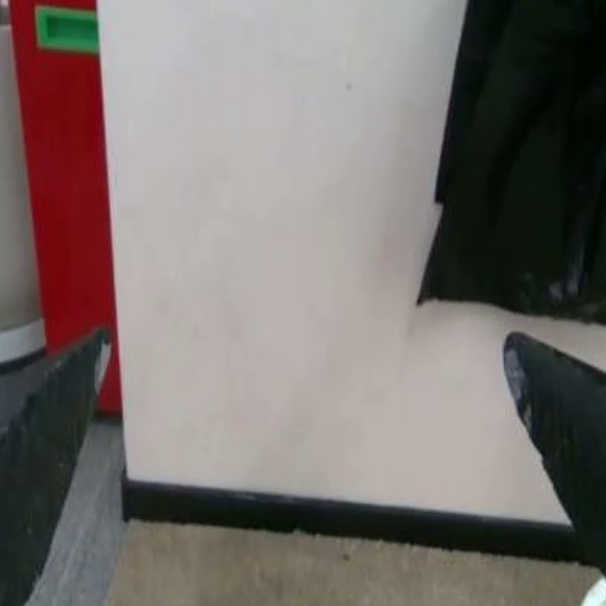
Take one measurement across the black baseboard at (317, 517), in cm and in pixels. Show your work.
Real size ≈ 68.7 cm
Opposite edges: (123, 494), (579, 550)
Apparent size = √((579 − 123)² + (550 − 494)²) = 459 px
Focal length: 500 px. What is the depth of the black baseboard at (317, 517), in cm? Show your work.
Distance = focal length × real size / apparent size = 500 × 68.7 / 459 = 74.8 cm
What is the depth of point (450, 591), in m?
0.719
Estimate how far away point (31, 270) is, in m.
0.897
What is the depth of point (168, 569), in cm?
71.2
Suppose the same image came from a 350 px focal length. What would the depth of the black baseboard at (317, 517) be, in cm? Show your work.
Distance = focal length × real size / apparent size = 350 × 68.7 / 459 = 52.4 cm
